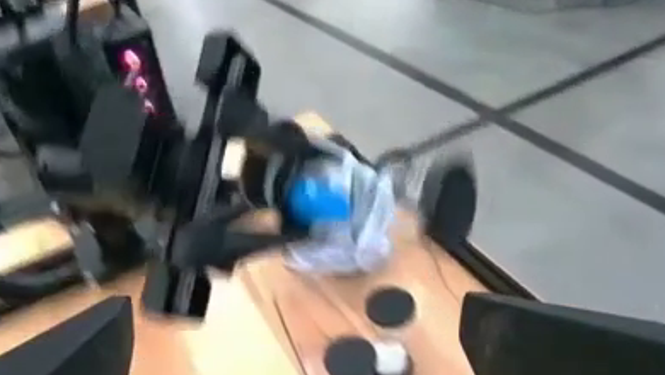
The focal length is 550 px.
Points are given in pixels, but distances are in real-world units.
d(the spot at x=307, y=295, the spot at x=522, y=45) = 2.66 meters.
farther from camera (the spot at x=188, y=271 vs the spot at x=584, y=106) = The spot at x=584, y=106.
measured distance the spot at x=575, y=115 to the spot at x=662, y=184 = 0.50 meters.
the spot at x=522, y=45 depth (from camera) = 3.00 meters.
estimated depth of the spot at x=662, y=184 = 2.07 meters.
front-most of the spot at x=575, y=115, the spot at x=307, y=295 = The spot at x=307, y=295.
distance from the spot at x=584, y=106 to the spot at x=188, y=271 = 2.48 meters.
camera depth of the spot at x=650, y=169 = 2.14 meters.
